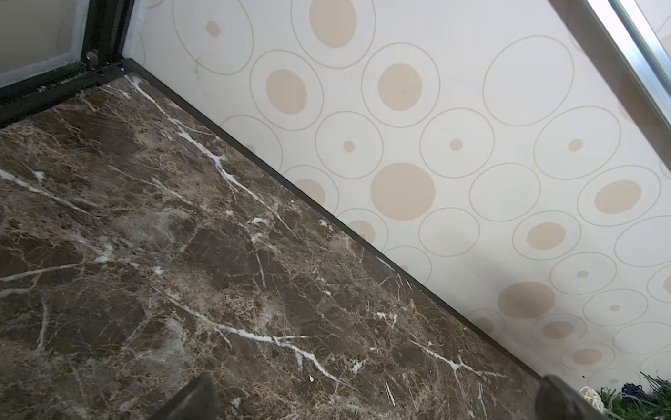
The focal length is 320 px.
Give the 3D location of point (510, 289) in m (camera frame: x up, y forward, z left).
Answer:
(-0.145, 0.580, -0.341)

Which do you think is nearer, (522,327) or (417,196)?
(417,196)

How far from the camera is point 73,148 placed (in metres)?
0.351

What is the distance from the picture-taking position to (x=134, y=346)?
0.289 metres

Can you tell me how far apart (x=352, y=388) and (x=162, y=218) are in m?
0.277

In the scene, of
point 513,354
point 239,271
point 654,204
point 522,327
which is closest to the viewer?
point 239,271

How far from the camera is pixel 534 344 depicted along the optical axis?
0.649m

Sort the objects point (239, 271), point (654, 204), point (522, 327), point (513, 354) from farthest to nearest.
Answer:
1. point (513, 354)
2. point (522, 327)
3. point (654, 204)
4. point (239, 271)

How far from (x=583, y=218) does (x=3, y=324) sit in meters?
0.655

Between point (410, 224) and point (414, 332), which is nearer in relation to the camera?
point (414, 332)

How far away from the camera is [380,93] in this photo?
1.411 ft

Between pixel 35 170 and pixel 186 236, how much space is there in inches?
5.13

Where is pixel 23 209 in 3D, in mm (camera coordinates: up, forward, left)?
(0, 300, 255)

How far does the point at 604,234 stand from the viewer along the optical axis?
0.462 meters

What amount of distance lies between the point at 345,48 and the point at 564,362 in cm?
76.3

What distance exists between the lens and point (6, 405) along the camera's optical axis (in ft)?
0.771

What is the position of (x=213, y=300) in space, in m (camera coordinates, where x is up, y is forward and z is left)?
(-0.087, 0.346, 0.122)

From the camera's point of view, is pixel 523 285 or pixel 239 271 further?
pixel 523 285

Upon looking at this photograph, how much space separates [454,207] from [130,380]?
445 mm

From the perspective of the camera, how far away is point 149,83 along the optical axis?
0.453 metres

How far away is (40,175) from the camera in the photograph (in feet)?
1.054

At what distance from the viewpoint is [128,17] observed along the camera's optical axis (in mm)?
445

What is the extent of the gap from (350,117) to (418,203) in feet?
0.561
